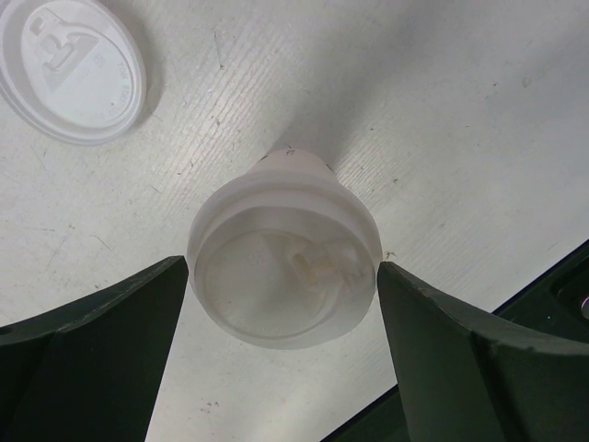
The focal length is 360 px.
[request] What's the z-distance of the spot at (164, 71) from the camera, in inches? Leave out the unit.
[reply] 9.4
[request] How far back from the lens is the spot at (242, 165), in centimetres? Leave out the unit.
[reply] 26.2
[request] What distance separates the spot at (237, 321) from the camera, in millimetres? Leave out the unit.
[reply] 154
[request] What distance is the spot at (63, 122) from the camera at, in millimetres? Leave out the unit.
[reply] 241
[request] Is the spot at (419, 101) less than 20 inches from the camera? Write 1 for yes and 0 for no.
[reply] 1
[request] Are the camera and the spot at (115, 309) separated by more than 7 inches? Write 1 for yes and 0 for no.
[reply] 0
